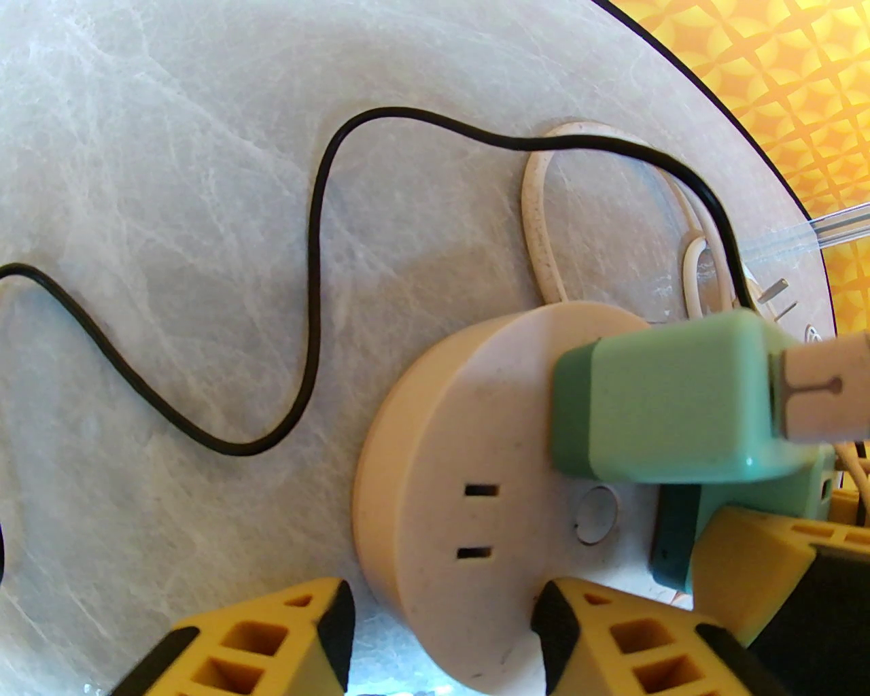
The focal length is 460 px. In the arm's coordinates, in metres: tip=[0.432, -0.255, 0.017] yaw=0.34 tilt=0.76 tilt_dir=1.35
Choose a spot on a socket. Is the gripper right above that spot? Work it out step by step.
Socket: at (435, 435)
Going straight down, the gripper lands at: (411, 574)
Offset right in the picture ~ -0.004 m
Offset up in the picture ~ 0.031 m
Picture right, in the arm's axes = (cos(yaw), sin(yaw)) = (cos(0.34), sin(0.34)) = (0.943, 0.333)
Picture up, in the arm's axes = (-sin(yaw), cos(yaw)) = (-0.333, 0.943)
Move = offset right * picture right + offset up * picture up = -0.004 * (0.943, 0.333) + 0.031 * (-0.333, 0.943) = (-0.014, 0.028) m
Target = tip + move = (0.432, -0.255) + (-0.014, 0.028) = (0.418, -0.227) m
Distance to move = sqrt((-0.014)**2 + 0.028**2) = 0.031 m
Lined up (within 0.02 m)? 0.031 >= 0.02, so no
